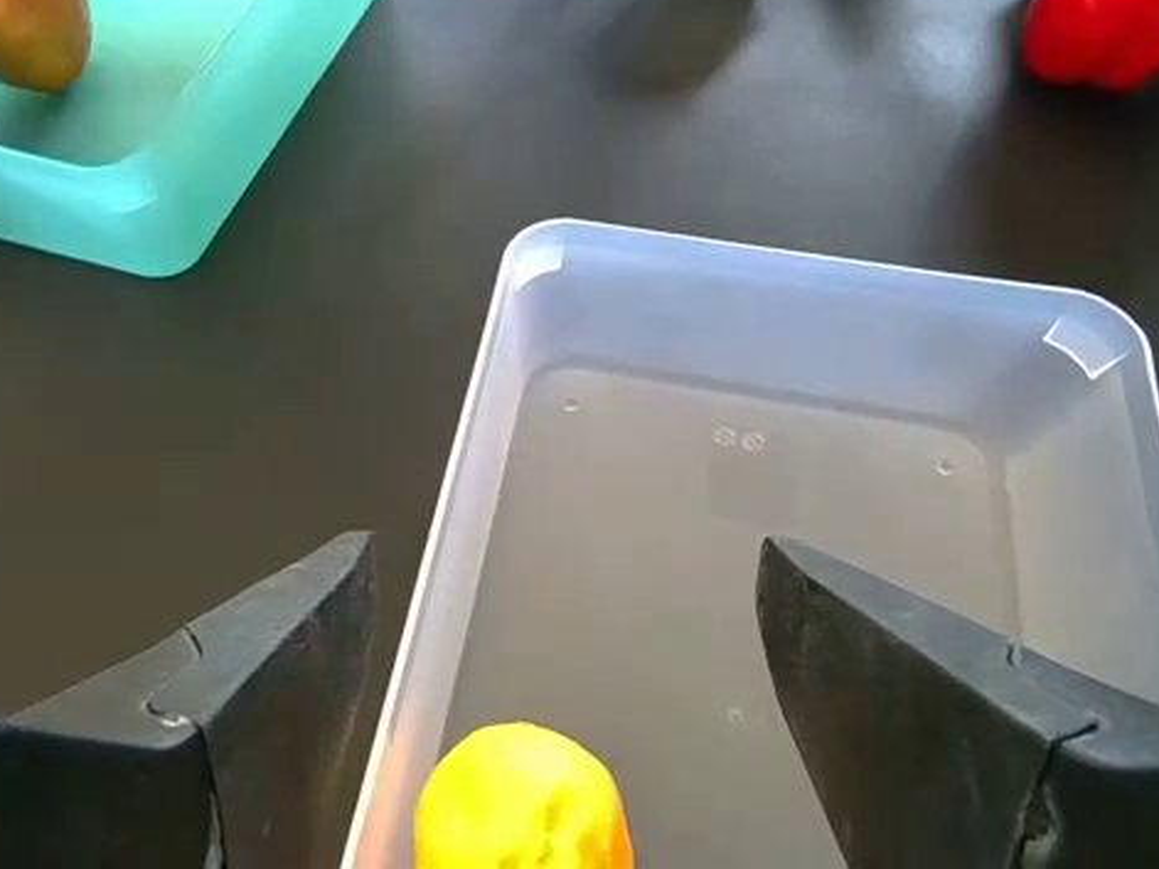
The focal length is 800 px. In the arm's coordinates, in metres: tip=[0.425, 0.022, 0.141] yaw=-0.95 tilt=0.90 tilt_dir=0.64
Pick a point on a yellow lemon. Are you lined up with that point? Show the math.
Yellow lemon: at (525, 808)
Where the gripper would land if it went straight down: (535, 733)
Offset right in the picture ≈ -0.003 m
Offset up in the picture ≈ -0.018 m
Picture right, in the arm's axes = (cos(yaw), sin(yaw)) = (cos(-0.95), sin(-0.95)) = (0.582, -0.813)
Picture up, in the arm's axes = (-sin(yaw), cos(yaw)) = (0.813, 0.582)
Move = offset right × picture right + offset up × picture up = -0.003 × (0.582, -0.813) + (-0.018) × (0.813, 0.582) = (-0.016, -0.008) m
Goal = tip + move = (0.425, 0.022) + (-0.016, -0.008) = (0.409, 0.014) m
Length of the move = √((-0.016)² + (-0.008)²) = 0.018 m
Lined up (within 0.02 m)? 0.018 < 0.02, so yes
